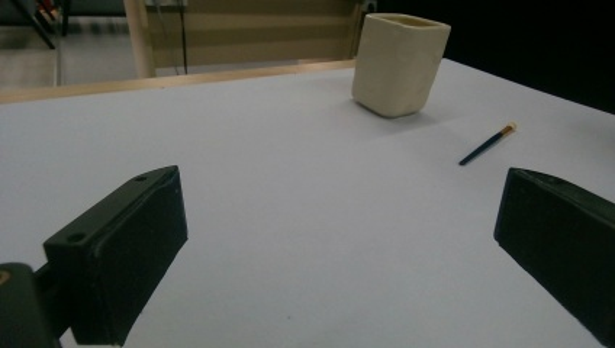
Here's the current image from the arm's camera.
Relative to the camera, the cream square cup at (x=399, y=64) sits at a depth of 35.4 centimetres.
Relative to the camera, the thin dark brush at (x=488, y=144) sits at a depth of 35.9 centimetres.
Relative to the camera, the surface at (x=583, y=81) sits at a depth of 76.6 centimetres.
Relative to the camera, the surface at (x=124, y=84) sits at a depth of 44.2 centimetres.
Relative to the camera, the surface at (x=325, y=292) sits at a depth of 18.8 centimetres.
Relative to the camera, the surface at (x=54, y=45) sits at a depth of 263.6 centimetres.
